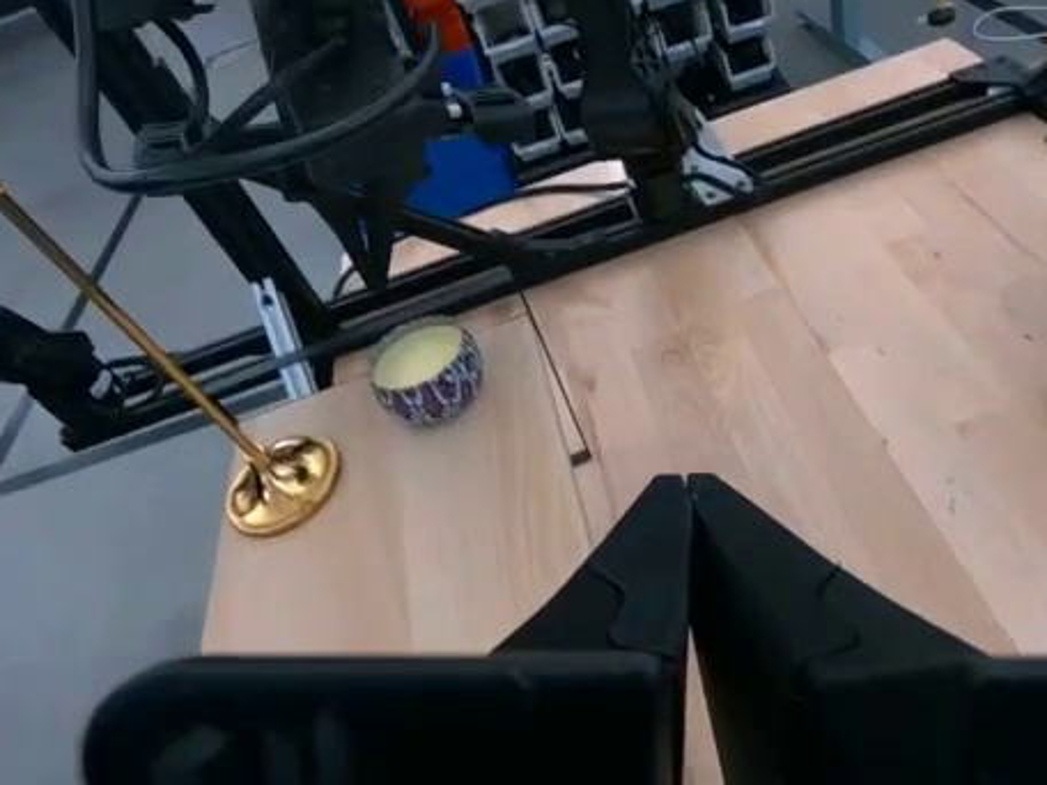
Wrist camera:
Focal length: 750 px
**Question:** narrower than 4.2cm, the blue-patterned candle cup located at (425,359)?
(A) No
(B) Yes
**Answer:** A

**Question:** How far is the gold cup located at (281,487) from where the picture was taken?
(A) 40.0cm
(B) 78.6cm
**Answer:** A

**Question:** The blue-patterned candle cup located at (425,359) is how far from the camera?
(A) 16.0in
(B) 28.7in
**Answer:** A

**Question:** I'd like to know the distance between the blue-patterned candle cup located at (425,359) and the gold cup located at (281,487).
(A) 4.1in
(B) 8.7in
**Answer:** A

